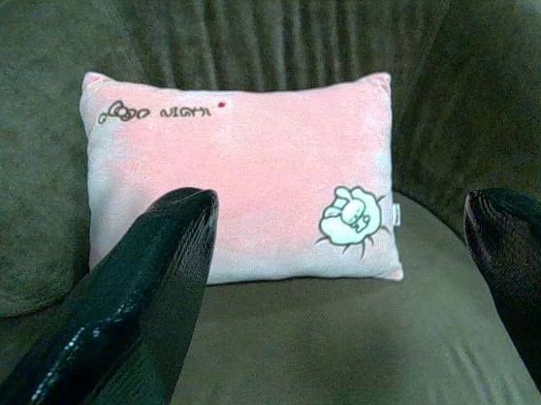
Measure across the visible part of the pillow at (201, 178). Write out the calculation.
Physical size ≈ 36.9 cm
Edge pixels: (88, 178), (391, 178)
Size in the image = 391 - 88 = 303 px
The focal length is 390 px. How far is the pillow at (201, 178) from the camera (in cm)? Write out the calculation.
Distance from the camera = focal length · physical size / size in the image = 390 · 36.9 / 303 = 47.5 cm
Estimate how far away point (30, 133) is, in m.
0.46
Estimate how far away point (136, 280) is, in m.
0.06
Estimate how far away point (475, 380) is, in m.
0.43
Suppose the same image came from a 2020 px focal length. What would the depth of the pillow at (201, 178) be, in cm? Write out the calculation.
Distance from the camera = focal length · physical size / size in the image = 2020 · 36.9 / 303 = 246.0 cm
